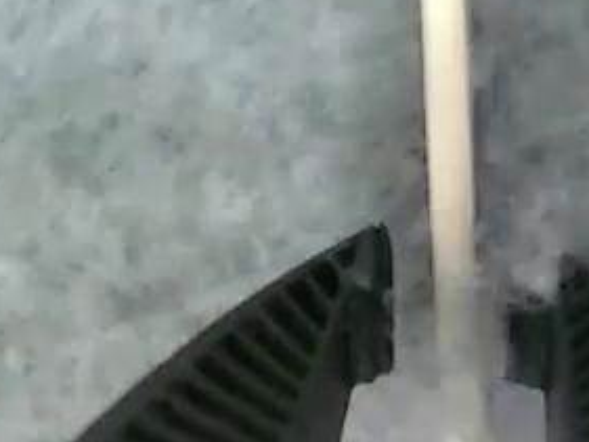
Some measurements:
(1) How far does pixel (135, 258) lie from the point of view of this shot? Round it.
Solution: approximately 0.14 metres
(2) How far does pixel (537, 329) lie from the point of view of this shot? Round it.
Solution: approximately 0.11 metres
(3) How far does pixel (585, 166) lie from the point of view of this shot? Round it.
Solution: approximately 0.11 metres
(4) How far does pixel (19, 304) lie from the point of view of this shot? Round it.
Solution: approximately 0.15 metres
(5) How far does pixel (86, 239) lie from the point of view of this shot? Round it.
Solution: approximately 0.15 metres
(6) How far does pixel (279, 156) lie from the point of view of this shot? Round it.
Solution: approximately 0.13 metres
